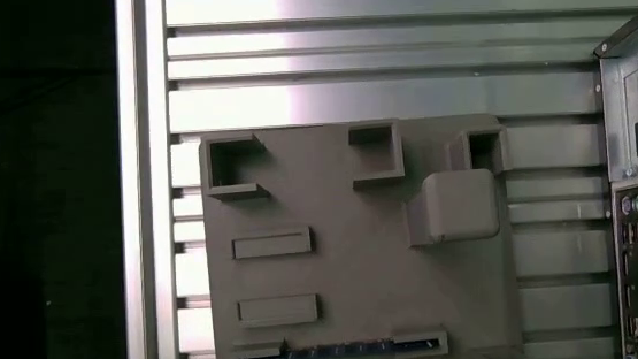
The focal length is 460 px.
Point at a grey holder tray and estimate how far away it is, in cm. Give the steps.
Location: (361, 259)
Edges: (210, 282), (512, 255)
Span in the image = √((512 - 210)² + (282 - 255)²) = 303 px
Real span ≈ 21.6 cm
Depth = focal length · real span / span in the image = 460 · 21.6 / 303 = 32.8 cm
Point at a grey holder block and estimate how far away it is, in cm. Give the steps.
Location: (455, 205)
Edges: (447, 171), (455, 240)
Span in the image = √((455 - 447)² + (240 - 171)²) = 69 px
Real span ≈ 2.8 cm
Depth = focal length · real span / span in the image = 460 · 2.8 / 69 = 18.7 cm
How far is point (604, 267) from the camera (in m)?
0.333
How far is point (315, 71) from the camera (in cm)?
33.7
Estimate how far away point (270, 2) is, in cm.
33.7
